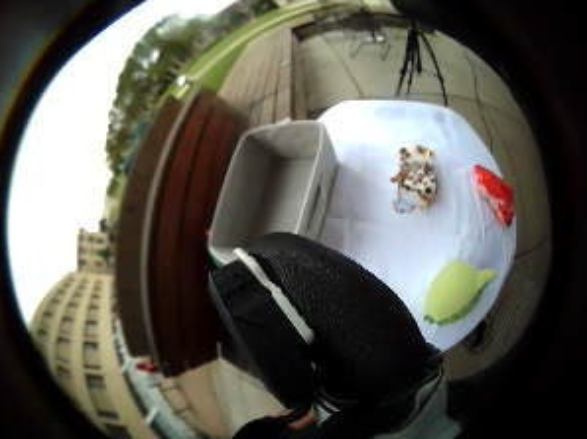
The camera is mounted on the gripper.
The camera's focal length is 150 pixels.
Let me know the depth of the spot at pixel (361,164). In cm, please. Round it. Approx. 38 centimetres
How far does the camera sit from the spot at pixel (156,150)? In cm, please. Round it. Approx. 81 centimetres
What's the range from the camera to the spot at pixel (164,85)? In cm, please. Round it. Approx. 293 centimetres
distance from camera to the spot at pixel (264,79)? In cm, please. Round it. Approx. 128 centimetres
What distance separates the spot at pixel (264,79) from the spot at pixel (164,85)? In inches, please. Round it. Approx. 224 inches
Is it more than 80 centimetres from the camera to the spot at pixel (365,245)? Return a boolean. False
